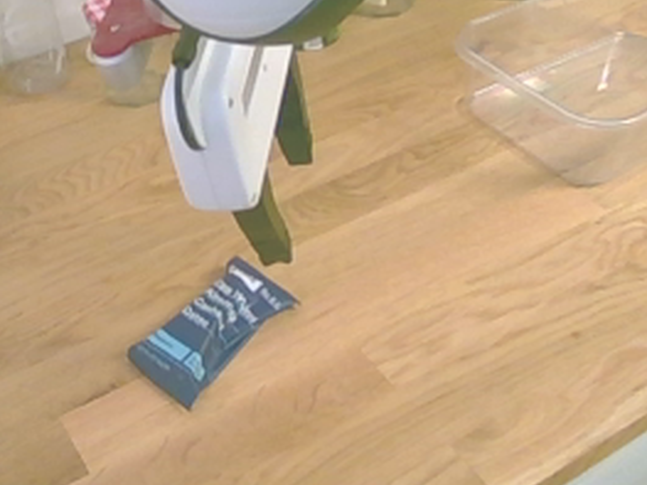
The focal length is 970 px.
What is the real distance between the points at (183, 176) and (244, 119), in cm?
4.2
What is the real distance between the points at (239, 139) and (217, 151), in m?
0.01
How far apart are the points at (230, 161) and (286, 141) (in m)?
0.18
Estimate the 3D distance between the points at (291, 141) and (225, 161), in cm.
17.9
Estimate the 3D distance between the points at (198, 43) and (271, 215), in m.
0.14
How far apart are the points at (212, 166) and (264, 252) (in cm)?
13.1
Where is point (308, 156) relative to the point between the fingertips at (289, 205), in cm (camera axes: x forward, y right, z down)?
2.1, 1.5, -3.2
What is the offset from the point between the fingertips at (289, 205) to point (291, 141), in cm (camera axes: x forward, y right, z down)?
1.6, 0.3, -4.2
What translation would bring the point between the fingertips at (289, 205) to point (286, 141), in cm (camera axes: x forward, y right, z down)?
1.7, 0.0, -4.2
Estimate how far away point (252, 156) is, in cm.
49.1
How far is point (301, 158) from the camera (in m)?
0.65
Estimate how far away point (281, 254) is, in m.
0.59
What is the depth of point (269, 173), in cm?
54.5
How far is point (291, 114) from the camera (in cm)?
62.8
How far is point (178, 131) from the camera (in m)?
0.47
